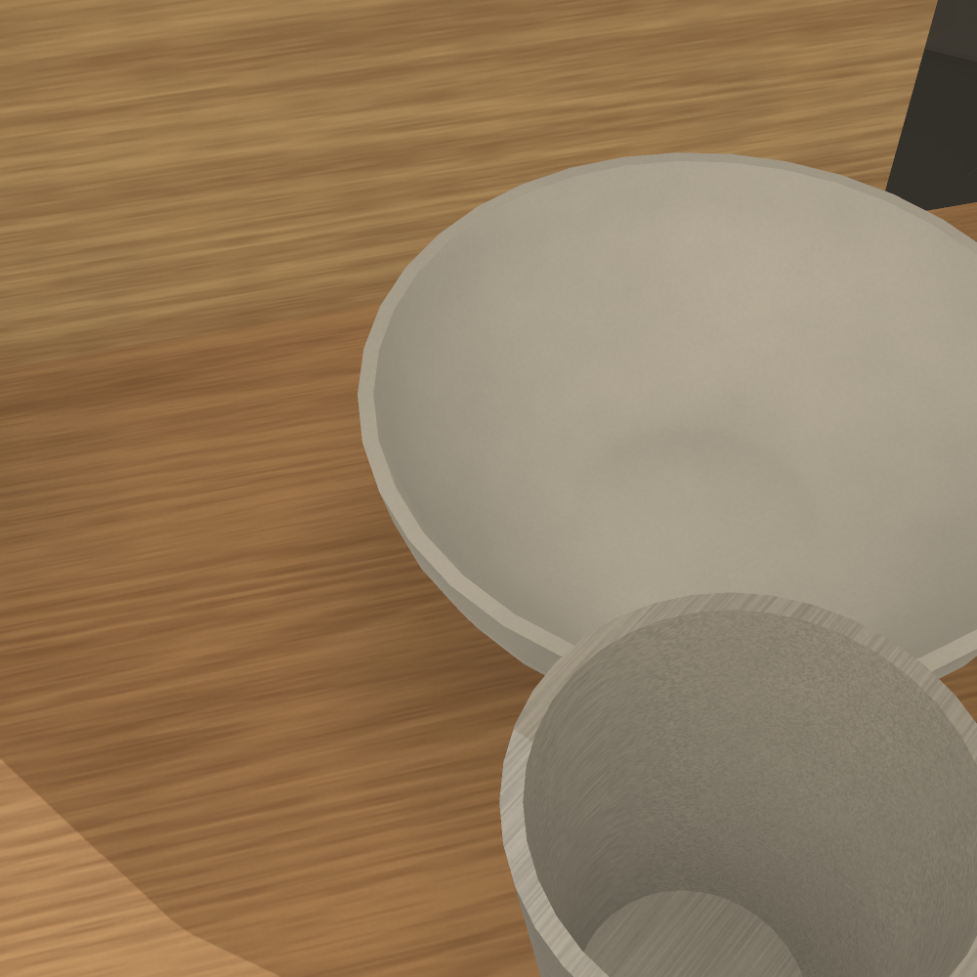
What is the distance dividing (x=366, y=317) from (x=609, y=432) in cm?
7.1

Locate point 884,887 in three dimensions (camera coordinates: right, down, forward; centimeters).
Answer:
(5.9, 6.0, 21.0)

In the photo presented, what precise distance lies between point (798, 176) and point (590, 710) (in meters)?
0.155

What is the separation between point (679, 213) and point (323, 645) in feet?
0.409

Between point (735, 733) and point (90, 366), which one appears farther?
point (90, 366)

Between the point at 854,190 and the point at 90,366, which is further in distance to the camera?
the point at 90,366

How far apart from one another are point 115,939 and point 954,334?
206mm

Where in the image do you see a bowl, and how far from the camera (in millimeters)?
[685, 403], 323 millimeters

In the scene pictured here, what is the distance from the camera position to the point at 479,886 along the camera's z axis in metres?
0.255

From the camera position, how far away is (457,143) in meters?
0.712

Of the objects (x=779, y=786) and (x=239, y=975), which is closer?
(x=779, y=786)

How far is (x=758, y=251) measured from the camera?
1.046 ft

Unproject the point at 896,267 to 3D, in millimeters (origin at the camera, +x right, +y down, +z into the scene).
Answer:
(89, -48, 306)

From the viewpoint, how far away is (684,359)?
1.067 feet

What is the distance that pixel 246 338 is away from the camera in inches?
13.51

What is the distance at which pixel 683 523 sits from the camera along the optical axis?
0.992ft

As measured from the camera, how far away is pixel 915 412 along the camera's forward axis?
304 mm

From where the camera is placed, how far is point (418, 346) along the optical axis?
0.291 meters
